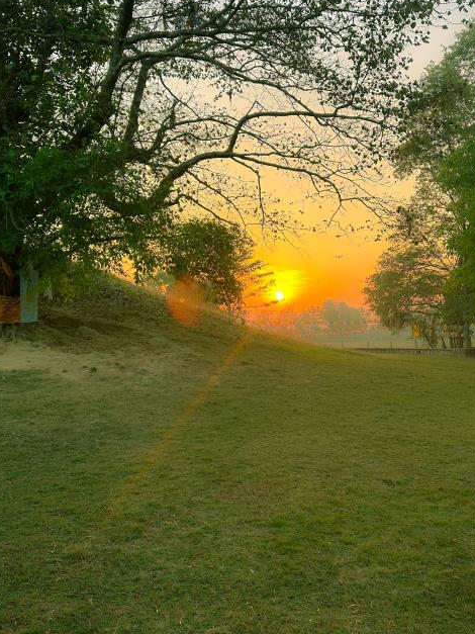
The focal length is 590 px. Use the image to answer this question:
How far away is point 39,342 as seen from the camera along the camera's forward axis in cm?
1387

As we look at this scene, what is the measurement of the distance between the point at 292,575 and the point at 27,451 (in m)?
4.28

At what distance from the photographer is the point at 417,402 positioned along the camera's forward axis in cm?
1141

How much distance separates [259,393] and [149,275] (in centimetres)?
442

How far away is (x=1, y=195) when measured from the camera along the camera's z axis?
31.4 ft

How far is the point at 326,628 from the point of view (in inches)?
138

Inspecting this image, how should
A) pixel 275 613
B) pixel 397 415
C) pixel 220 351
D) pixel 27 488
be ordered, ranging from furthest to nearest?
1. pixel 220 351
2. pixel 397 415
3. pixel 27 488
4. pixel 275 613

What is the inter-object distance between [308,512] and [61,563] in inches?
85.3

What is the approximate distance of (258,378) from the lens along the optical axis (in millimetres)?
12839

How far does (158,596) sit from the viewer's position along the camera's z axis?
3.87 metres

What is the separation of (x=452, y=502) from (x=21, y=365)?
9.00 m

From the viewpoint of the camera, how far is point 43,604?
3.79 metres

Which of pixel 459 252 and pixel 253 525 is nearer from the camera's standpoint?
pixel 253 525

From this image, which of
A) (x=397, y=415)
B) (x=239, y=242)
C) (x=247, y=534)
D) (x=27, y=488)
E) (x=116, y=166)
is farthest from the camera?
(x=239, y=242)

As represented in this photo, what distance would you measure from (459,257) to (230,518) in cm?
2718

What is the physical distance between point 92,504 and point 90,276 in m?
9.05

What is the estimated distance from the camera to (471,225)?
21.4 metres

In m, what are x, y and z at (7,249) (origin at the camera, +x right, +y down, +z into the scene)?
(-4.95, -1.46, 12.64)

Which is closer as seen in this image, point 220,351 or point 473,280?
point 220,351

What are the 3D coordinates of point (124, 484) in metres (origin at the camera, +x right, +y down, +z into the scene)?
(-1.15, 1.70, 6.07)

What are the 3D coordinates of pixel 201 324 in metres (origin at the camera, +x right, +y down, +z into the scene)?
(-1.24, 0.23, 20.33)

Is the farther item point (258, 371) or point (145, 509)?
point (258, 371)

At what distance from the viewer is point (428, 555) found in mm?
4479
